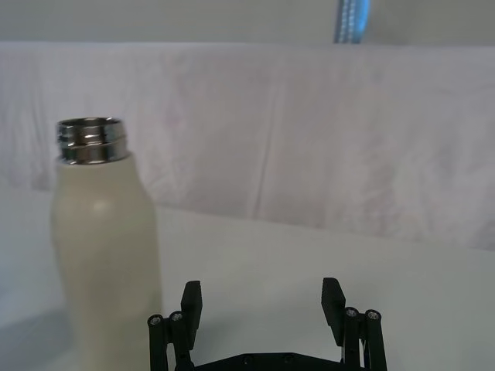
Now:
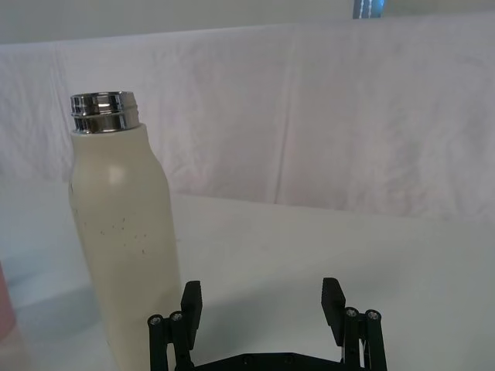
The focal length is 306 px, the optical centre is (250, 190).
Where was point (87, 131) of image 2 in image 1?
[72, 162]
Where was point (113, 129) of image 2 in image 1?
[101, 160]
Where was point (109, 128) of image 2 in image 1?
[97, 159]
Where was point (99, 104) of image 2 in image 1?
[87, 135]
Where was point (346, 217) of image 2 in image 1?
[324, 236]
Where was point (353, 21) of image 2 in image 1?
[334, 46]
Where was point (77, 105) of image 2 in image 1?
[64, 134]
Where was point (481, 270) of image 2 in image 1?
[450, 293]
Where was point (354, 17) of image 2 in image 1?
[335, 39]
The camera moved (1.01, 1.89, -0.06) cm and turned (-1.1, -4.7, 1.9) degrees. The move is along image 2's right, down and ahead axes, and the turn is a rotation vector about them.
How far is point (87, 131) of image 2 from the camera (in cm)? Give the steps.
Same point in image 1: (72, 162)
Lens distortion: small
With the camera's turn undone = (72, 162) rotated by (1.1, 4.7, -1.9) degrees = (103, 163)
Shift in y = 163 − 131 = 32 px
Pixels from centre = 163 − 190 = -27 px
Depth = (focal length × move down − pixels from centre × move ahead) ÷ shift = (306 × 1.89 − (-27) × (-0.06)) ÷ 32 = (578.34 − 1.62) ÷ 32 = 576.72 ÷ 32 = 18.0 cm
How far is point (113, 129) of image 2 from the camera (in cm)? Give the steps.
Same point in image 1: (101, 160)
Lens distortion: small
With the camera's turn undone = (101, 160) rotated by (1.1, 4.7, -1.9) degrees = (130, 160)
Shift in y = 160 − 129 = 31 px
Pixels from centre = 160 − 190 = -30 px
Depth = (focal length × move down − pixels from centre × move ahead) ÷ shift = (306 × 1.89 − (-30) × (-0.06)) ÷ 31 = (578.34 − 1.8) ÷ 31 = 576.54 ÷ 31 = 18.6 cm
